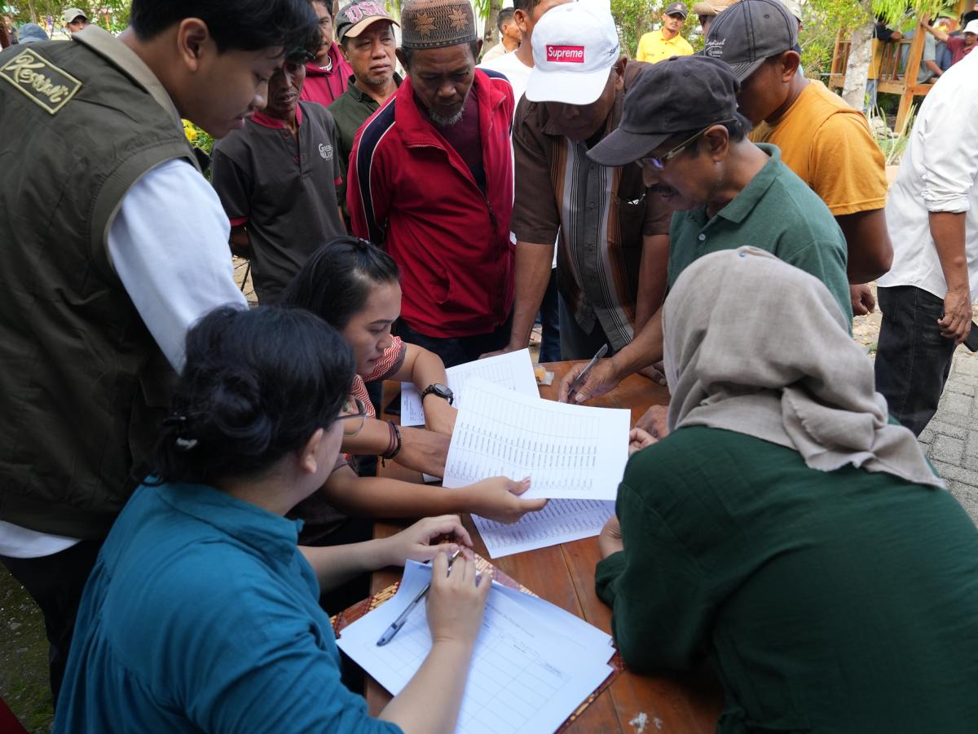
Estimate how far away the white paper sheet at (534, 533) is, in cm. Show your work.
Edges: (480, 537), (614, 509)
Real span ~ 29.6 cm
Apparent span = sqrt((614 - 480)**2 + (537 - 509)**2) = 137 px
Focal length ~ 720 px
Depth = focal length * real span / apparent span = 720 * 29.6 / 137 = 155.6 cm
